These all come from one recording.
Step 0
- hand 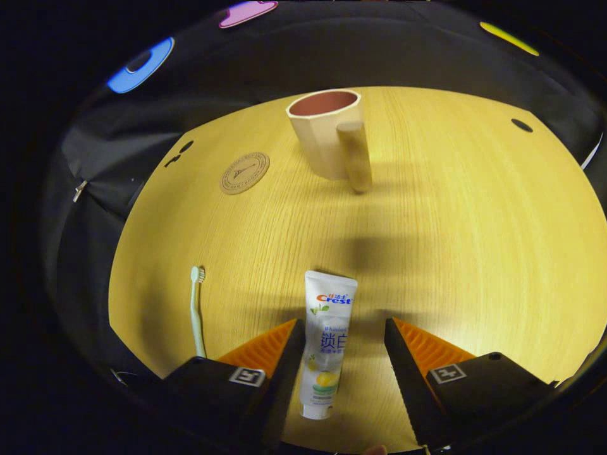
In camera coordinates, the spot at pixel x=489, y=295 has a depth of 0.114 m.
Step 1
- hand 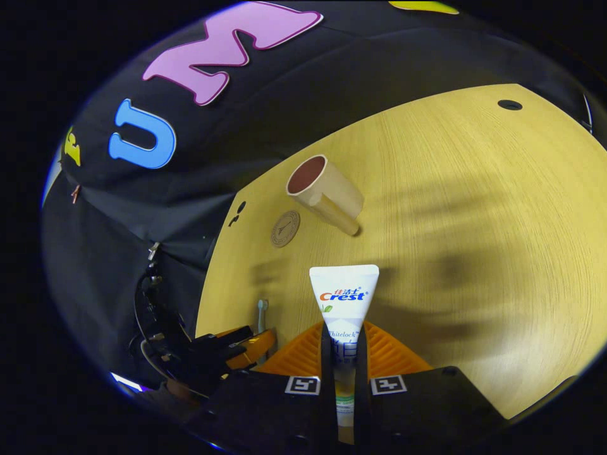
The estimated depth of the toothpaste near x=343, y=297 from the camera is 0.120 m.
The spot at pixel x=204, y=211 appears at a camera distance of 0.874 m.
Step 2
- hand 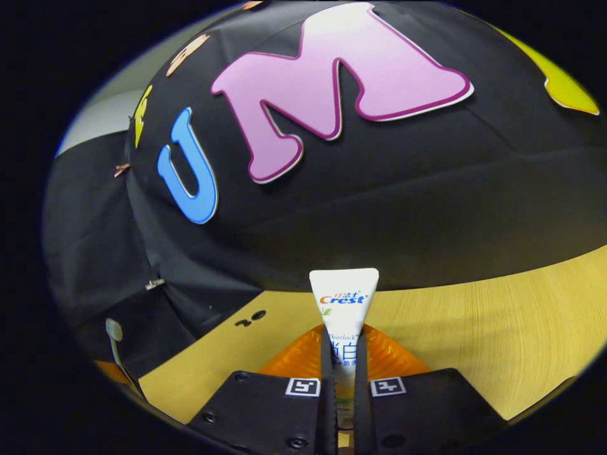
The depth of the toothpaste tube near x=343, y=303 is 0.118 m.
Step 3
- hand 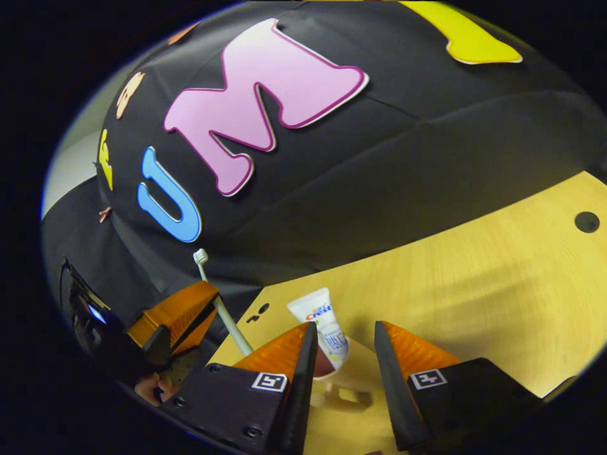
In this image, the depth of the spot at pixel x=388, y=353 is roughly 0.083 m.
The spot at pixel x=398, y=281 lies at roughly 0.302 m from the camera.
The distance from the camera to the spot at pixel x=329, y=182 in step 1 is 0.255 m.
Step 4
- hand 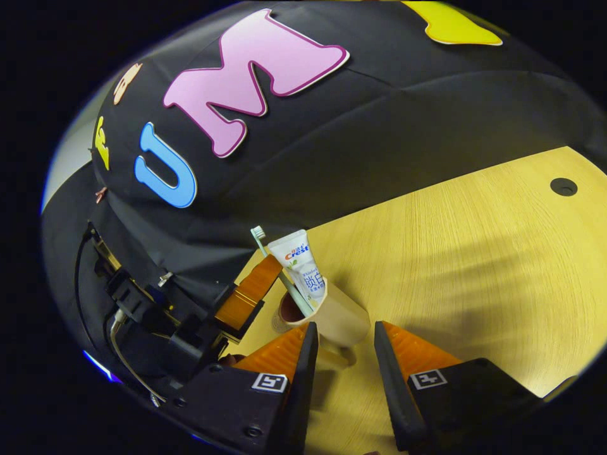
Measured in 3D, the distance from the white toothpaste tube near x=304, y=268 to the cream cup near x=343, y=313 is 0.068 m.
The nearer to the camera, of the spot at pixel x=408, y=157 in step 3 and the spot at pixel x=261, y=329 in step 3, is the spot at pixel x=408, y=157 in step 3.
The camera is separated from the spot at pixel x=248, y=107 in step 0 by 0.463 m.
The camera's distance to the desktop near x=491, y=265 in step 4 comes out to 0.142 m.
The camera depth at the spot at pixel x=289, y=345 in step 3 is 0.104 m.
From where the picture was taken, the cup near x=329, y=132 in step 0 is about 0.171 m away.
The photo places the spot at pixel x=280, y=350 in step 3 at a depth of 0.098 m.
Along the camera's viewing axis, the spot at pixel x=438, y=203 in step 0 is 0.173 m out.
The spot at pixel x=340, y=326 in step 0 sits 0.136 m from the camera.
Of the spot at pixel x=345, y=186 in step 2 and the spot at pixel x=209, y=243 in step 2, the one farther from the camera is the spot at pixel x=209, y=243 in step 2.
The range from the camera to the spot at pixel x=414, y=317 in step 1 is 0.165 m.
